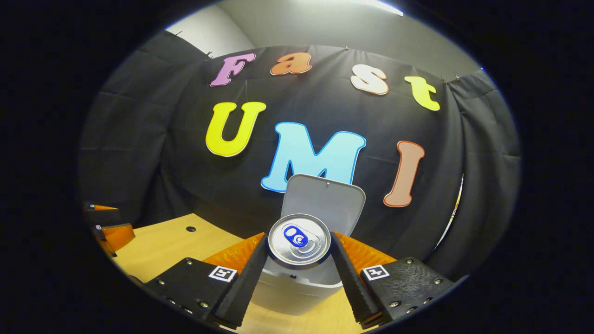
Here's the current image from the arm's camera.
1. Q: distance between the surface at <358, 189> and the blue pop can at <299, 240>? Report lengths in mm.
about 224mm
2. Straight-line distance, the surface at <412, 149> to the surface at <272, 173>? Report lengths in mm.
about 564mm
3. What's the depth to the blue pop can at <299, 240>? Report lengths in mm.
about 124mm
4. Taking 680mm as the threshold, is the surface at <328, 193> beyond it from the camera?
no
